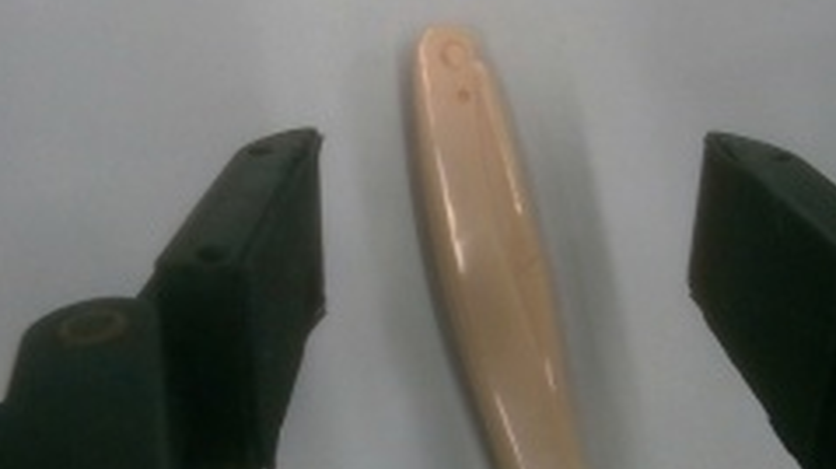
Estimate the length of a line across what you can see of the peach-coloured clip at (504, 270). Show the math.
Actual span ≈ 1.7 cm
Edges: (443, 287), (544, 260)
Apparent span = √((544 - 443)² + (287 - 260)²) = 105 px
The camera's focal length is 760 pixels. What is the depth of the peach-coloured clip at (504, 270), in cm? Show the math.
Distance from the camera = focal length × actual span / apparent span = 760 × 1.7 / 105 = 12.3 cm
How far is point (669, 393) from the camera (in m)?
0.132
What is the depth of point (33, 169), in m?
0.127
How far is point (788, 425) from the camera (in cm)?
7.8
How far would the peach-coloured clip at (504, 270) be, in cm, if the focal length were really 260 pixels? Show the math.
Distance from the camera = focal length × actual span / apparent span = 260 × 1.7 / 105 = 4.2 cm
